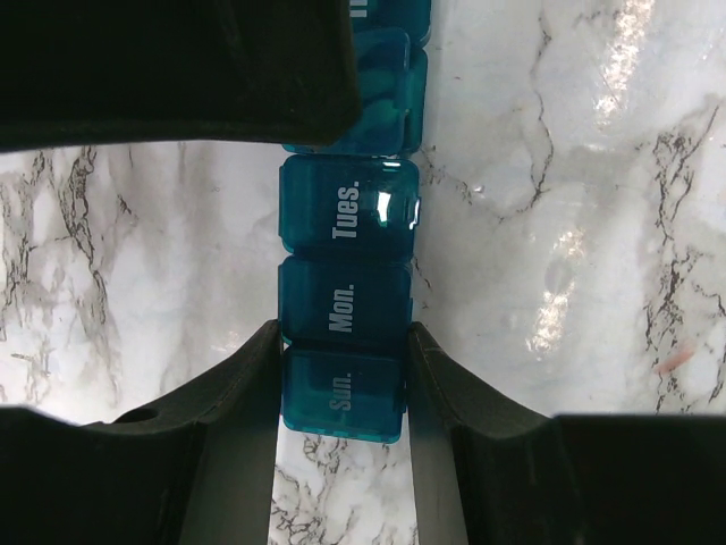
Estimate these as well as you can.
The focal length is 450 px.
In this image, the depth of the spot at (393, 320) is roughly 12.8 cm.
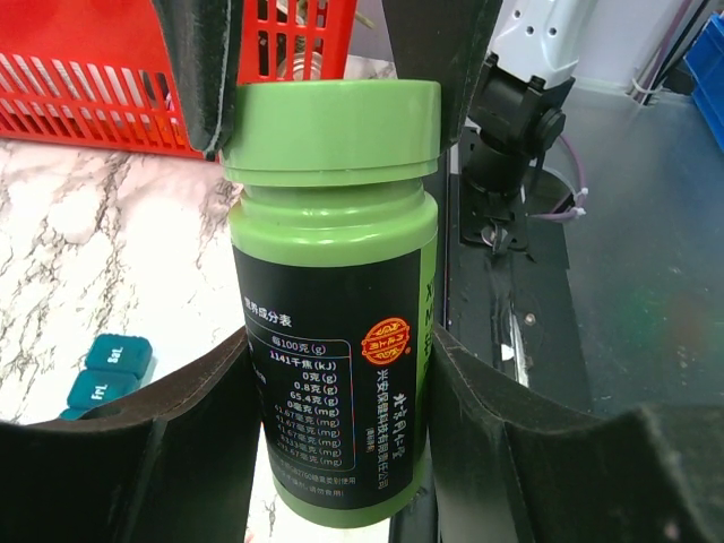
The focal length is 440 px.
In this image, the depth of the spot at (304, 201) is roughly 8.7 cm.
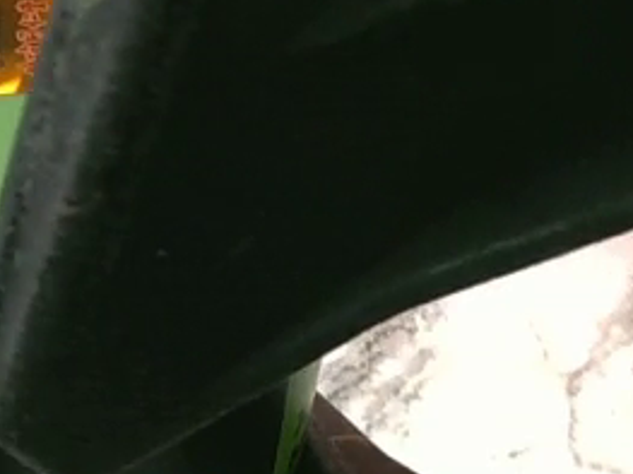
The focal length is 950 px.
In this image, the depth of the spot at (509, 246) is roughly 6.3 cm.
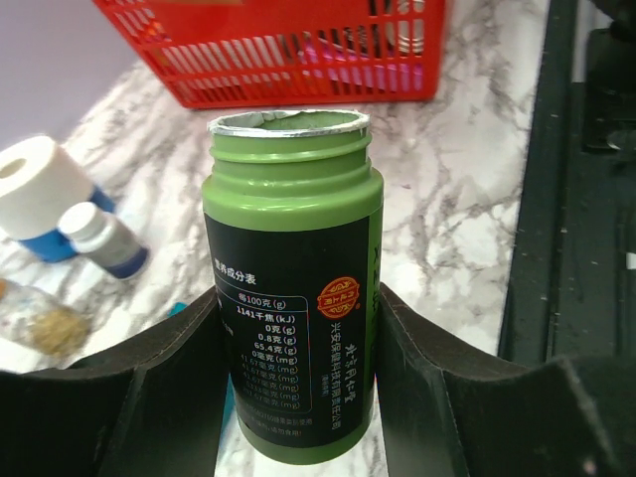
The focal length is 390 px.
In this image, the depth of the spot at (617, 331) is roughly 28.3 cm.
